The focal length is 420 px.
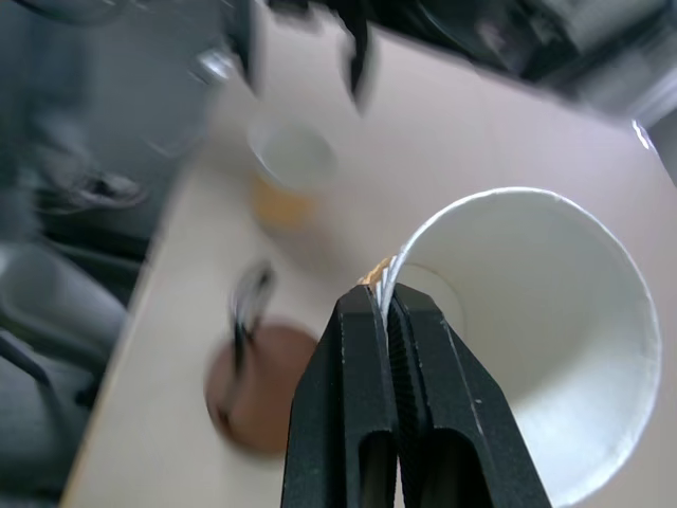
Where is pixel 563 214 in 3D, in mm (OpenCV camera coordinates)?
(54, -9, 98)

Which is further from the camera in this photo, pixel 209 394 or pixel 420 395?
pixel 209 394

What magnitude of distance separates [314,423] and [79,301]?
1.556 feet

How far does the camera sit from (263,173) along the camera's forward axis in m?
0.36

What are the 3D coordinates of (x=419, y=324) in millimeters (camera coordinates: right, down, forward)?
(15, 12, 73)

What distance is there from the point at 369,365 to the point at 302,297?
314mm

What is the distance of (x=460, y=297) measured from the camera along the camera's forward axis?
0.14 meters

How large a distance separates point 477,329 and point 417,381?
8.7 cm

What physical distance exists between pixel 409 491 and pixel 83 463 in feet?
0.93

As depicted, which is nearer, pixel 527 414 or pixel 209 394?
pixel 527 414

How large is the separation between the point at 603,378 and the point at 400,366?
68 millimetres

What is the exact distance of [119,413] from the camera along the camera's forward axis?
28.6cm

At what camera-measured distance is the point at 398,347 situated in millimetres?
74

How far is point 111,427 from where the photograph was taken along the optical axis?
281mm

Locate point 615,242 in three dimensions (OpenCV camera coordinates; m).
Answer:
(0.067, -0.003, 0.098)

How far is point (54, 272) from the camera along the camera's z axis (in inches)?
16.90

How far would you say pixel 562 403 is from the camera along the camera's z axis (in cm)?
11.0

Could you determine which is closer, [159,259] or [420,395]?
[420,395]

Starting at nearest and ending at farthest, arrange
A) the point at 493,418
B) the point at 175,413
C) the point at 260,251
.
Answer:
1. the point at 493,418
2. the point at 175,413
3. the point at 260,251

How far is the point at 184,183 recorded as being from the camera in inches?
16.07

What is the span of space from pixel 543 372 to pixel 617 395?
0.79 inches

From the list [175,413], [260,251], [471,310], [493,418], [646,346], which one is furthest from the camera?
[260,251]

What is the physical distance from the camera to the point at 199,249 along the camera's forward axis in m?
0.37
